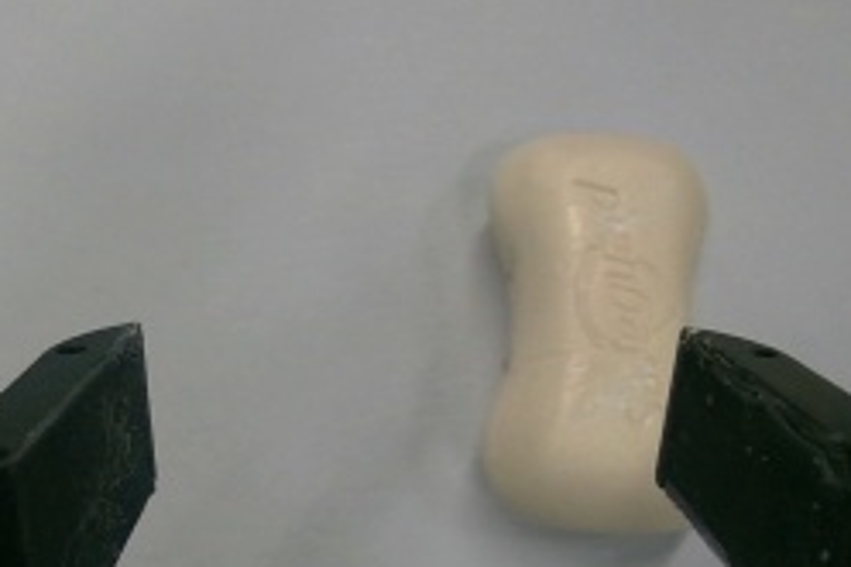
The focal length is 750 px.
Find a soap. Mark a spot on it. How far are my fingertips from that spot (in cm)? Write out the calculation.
Where the fingertips would meet: at (393, 359), depth ~ 10.8 cm
Soap: at (595, 194), depth ~ 16.4 cm
Forward = object depth - fingertip depth = 16.4 - 10.8 = 5.6 cm
Right of the fingertips ~ 4.7 cm
Down from the fingertips ~ -3.9 cm
Straight-line distance = sqrt(forward**2 + right**2 + down**2) = sqrt(5.6**2 + 4.7**2 + (-3.9)**2) = 8.3 cm
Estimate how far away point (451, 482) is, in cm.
18.1
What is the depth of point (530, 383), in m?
0.158
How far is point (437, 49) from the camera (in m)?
0.208
